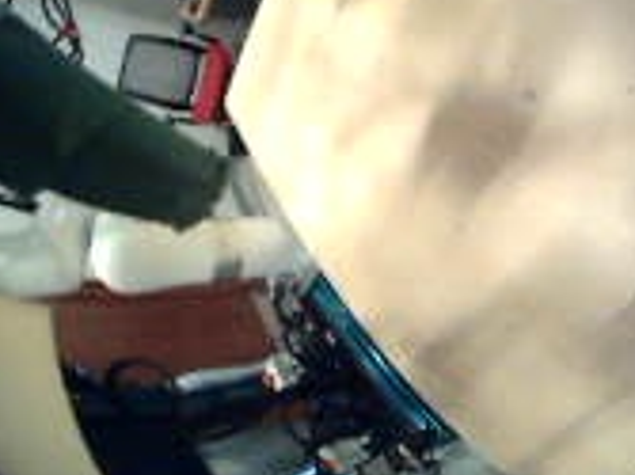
| viewer distance to point x=522, y=153 | 18.6 cm. |
| camera range to point x=492, y=119 | 19.7 cm. |
| point x=245, y=324 z-depth | 176.6 cm. |
| point x=180, y=66 to point x=245, y=324 dist | 163.0 cm. |
| sensor-to-point x=256, y=127 distance | 53.5 cm. |
| Distance (point x=260, y=104, point x=522, y=153) | 47.7 cm. |
| depth to point x=260, y=104 | 51.7 cm. |
